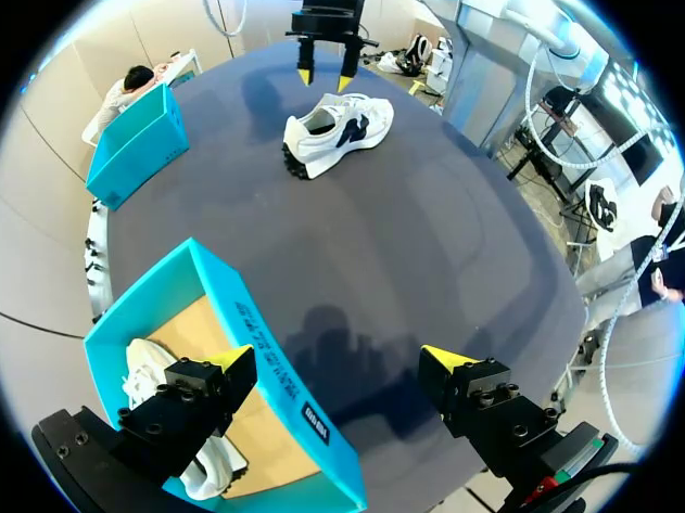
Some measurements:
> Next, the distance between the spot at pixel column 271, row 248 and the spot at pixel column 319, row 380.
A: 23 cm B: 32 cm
A
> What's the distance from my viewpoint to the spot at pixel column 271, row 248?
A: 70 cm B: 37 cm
B
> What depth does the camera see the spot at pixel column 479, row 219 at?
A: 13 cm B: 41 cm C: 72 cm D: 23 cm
B
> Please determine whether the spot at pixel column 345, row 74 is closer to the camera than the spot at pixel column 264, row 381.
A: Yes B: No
B
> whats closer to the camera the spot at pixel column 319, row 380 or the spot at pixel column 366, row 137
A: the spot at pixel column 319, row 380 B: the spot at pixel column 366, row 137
A
